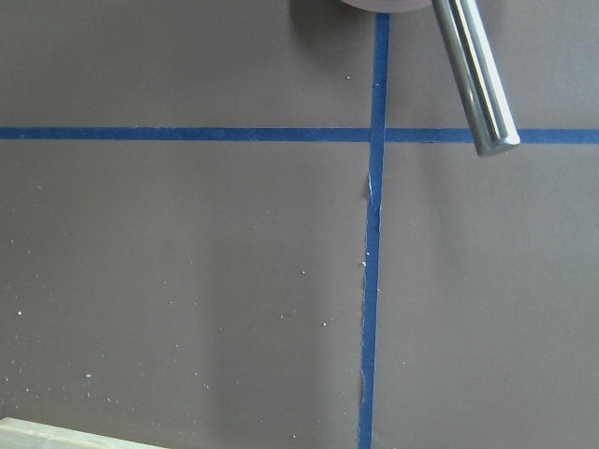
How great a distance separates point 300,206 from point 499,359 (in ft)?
0.602

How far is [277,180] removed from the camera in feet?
1.077

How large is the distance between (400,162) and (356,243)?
0.222 ft

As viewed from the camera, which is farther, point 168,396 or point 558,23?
point 168,396

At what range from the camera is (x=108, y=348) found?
1.181ft

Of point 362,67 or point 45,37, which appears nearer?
point 362,67

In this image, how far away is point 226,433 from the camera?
0.350 m

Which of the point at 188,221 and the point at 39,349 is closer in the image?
the point at 188,221

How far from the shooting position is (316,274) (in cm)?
33.0

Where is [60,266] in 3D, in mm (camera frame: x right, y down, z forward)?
(-200, 36, 360)

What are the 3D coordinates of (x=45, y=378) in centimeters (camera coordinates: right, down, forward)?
(-21.9, 13.4, 37.1)

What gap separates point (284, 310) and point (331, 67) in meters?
0.186

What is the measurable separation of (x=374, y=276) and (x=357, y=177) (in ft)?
0.247

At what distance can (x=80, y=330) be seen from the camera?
14.26 inches

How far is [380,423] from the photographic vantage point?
13.03 inches

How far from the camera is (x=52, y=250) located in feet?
1.182

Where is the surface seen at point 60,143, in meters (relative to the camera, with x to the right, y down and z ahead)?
(-0.196, -0.065, 0.352)

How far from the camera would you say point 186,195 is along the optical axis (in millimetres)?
340

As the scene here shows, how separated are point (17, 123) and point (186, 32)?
0.162 meters

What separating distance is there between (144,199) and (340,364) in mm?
201

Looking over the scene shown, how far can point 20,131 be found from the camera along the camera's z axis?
1.169ft
